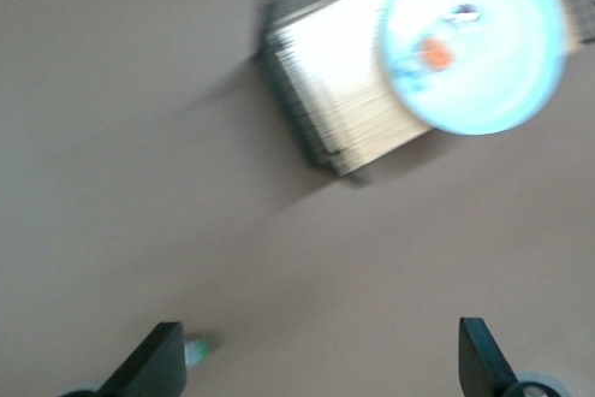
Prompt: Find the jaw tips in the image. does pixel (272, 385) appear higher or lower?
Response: Lower.

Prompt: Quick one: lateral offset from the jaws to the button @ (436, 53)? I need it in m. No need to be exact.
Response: Right 0.09 meters.

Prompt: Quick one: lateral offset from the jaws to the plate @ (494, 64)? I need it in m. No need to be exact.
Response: Right 0.15 meters.

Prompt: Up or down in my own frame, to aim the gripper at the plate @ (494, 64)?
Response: Up.

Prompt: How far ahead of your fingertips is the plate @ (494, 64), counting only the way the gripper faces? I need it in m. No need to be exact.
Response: 0.30 meters.

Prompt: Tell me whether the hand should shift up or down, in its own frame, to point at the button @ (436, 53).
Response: Up.

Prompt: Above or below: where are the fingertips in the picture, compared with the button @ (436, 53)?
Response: Below.

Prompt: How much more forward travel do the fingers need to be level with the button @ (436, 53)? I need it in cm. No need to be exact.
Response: 28 centimeters.

